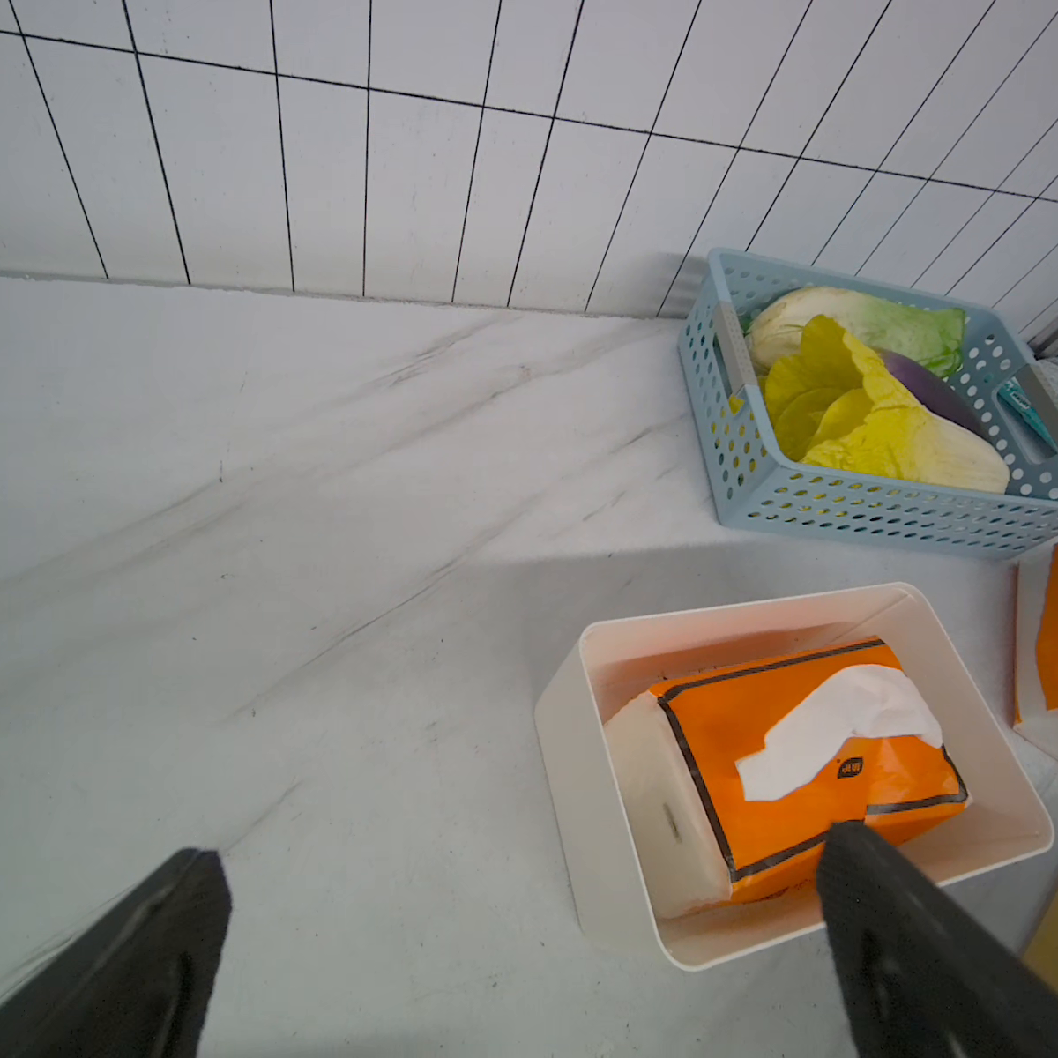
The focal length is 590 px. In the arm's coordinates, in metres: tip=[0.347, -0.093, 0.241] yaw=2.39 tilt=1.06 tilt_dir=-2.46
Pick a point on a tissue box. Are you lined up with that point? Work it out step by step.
Tissue box: at (632, 651)
Where the gripper would land if lowered vertically: (377, 919)
Error right in the picture ≈ 0.118 m
Error up in the picture ≈ 0.111 m
Picture right, in the arm's axes = (cos(yaw), sin(yaw)) = (cos(2.39), sin(2.39)) = (-0.731, 0.683)
Picture up, in the arm's axes = (-sin(yaw), cos(yaw)) = (-0.683, -0.731)
Move = error right × picture right + error up × picture up = 0.118 × (-0.731, 0.683) + 0.111 × (-0.683, -0.731) = (-0.162, -0.001) m
Target = tip + move = (0.347, -0.093) + (-0.162, -0.001) = (0.185, -0.094) m
Distance to move = √((-0.162)² + (-0.001)²) = 0.162 m
Lined up (within 0.02 m)? 0.162 ≥ 0.02, so no
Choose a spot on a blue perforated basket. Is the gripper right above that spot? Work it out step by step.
Blue perforated basket: at (773, 494)
Where the gripper would land if lowered vertically: (377, 919)
Error right in the picture ≈ 0.237 m
Error up in the picture ≈ 0.227 m
Picture right, in the arm's axes = (cos(yaw), sin(yaw)) = (cos(2.39), sin(2.39)) = (-0.731, 0.683)
Picture up, in the arm's axes = (-sin(yaw), cos(yaw)) = (-0.683, -0.731)
Move = error right × picture right + error up × picture up = 0.237 × (-0.731, 0.683) + 0.227 × (-0.683, -0.731) = (-0.328, -0.004) m
Target = tip + move = (0.347, -0.093) + (-0.328, -0.004) = (0.019, -0.097) m
Distance to move = √((-0.328)² + (-0.004)²) = 0.328 m
Lined up (within 0.02 m)? 0.328 ≥ 0.02, so no
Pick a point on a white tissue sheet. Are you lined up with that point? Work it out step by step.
White tissue sheet: at (868, 703)
Where the gripper would land if lowered vertically: (377, 919)
Error right in the picture ≈ 0.213 m
Error up in the picture ≈ 0.078 m
Picture right, in the arm's axes = (cos(yaw), sin(yaw)) = (cos(2.39), sin(2.39)) = (-0.731, 0.683)
Picture up, in the arm's axes = (-sin(yaw), cos(yaw)) = (-0.683, -0.731)
Move = error right × picture right + error up × picture up = 0.213 × (-0.731, 0.683) + 0.078 × (-0.683, -0.731) = (-0.209, 0.088) m
Target = tip + move = (0.347, -0.093) + (-0.209, 0.088) = (0.138, -0.005) m
Distance to move = √((-0.209)² + 0.088²) = 0.227 m
Lined up (within 0.02 m)? 0.227 ≥ 0.02, so no
